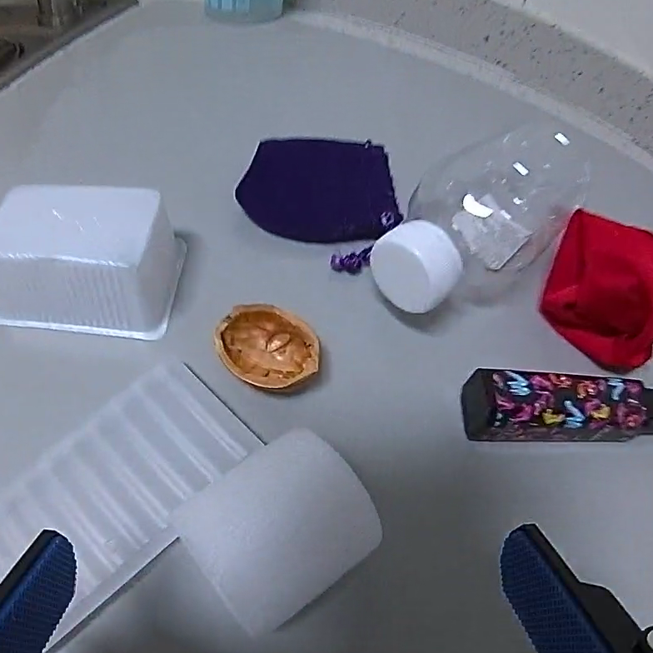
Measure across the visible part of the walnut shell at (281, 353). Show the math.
Actual size ≈ 3.8 cm
Opposite edges: (216, 327), (319, 369)
Apparent size = √((319 - 216)² + (369 - 327)²) = 111 px
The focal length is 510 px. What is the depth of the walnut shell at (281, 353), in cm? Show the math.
Distance = focal length · actual size / apparent size = 510 · 3.8 / 111 = 17.5 cm
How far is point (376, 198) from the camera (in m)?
0.215
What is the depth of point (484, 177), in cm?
18.1
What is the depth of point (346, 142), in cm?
23.0
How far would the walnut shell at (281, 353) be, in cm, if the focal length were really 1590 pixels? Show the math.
Distance = focal length · actual size / apparent size = 1590 · 3.8 / 111 = 54.4 cm
